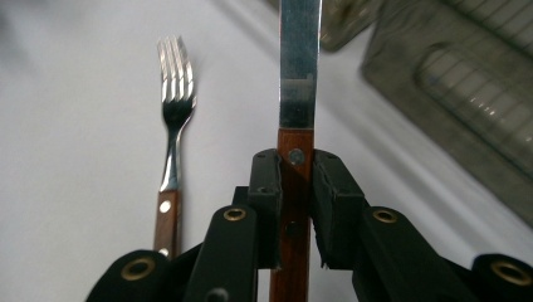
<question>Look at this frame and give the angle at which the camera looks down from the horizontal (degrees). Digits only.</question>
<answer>69</answer>
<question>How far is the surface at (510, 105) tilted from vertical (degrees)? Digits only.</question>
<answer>0</answer>
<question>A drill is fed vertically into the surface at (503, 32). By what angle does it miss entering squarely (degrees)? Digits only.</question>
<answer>42</answer>
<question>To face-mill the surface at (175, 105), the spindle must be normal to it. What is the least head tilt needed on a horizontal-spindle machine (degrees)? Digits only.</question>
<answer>85</answer>
